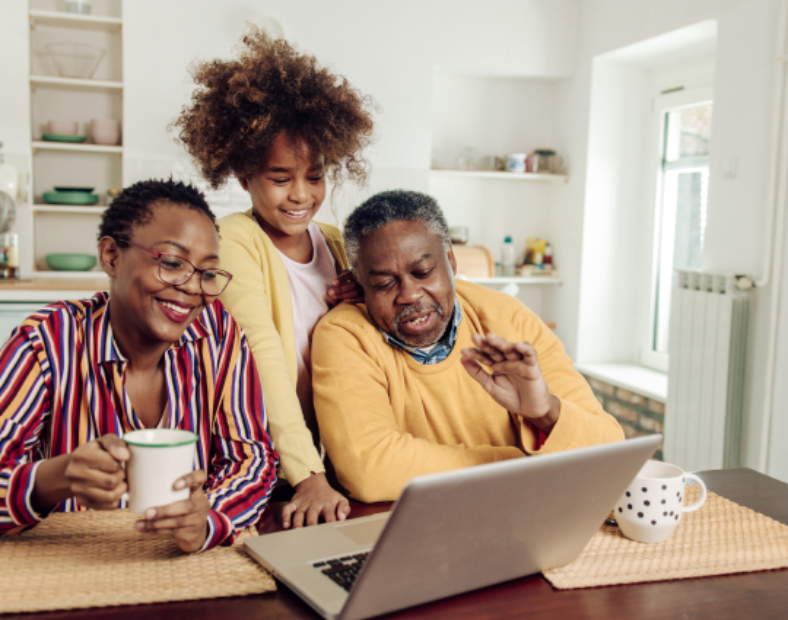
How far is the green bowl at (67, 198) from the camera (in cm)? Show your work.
Edge pixels: (42, 197), (98, 198)
Real size ≈ 29.5 cm
Size in pixels = √((98 - 42)² + (198 - 197)²) = 56 px
Focal length ≈ 720 px
Depth = focal length · real size / size in pixels = 720 · 29.5 / 56 = 379.3 cm
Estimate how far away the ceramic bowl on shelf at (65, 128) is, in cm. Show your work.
Edge pixels: (47, 127), (78, 128)
Real size ≈ 16.4 cm
Size in pixels = √((78 - 47)² + (128 - 127)²) = 31 px
Depth = focal length · real size / size in pixels = 720 · 16.4 / 31 = 380.9 cm
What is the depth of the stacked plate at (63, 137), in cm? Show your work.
Edge pixels: (41, 136), (86, 139)
Real size ≈ 23.5 cm
Size in pixels = √((86 - 41)² + (139 - 136)²) = 45 px
Depth = focal length · real size / size in pixels = 720 · 23.5 / 45 = 376.0 cm
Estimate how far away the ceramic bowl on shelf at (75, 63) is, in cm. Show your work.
Edge pixels: (45, 47), (105, 52)
Real size ≈ 32.0 cm
Size in pixels = √((105 - 45)² + (52 - 47)²) = 60 px
Depth = focal length · real size / size in pixels = 720 · 32.0 / 60 = 384.0 cm
